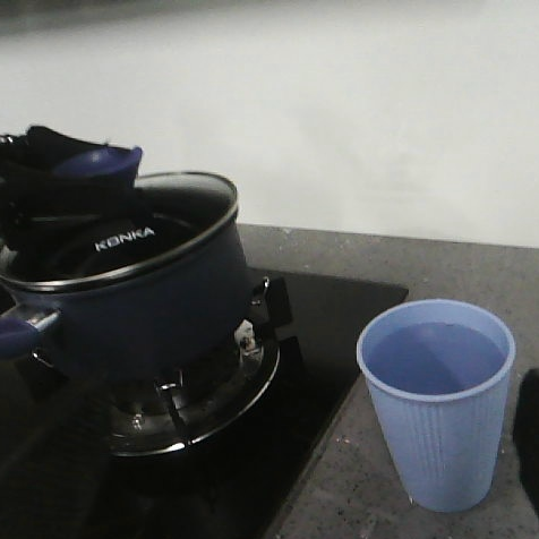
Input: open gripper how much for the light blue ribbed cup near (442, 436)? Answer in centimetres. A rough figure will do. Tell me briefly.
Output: The light blue ribbed cup near (442, 436) measures 7 cm across.
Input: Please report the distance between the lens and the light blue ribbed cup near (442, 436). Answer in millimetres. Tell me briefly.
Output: In camera coordinates, the light blue ribbed cup near (442, 436) has a depth of 279 mm.
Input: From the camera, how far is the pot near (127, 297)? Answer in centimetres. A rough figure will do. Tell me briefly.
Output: The distance between the lens and the pot near (127, 297) is 34 cm.
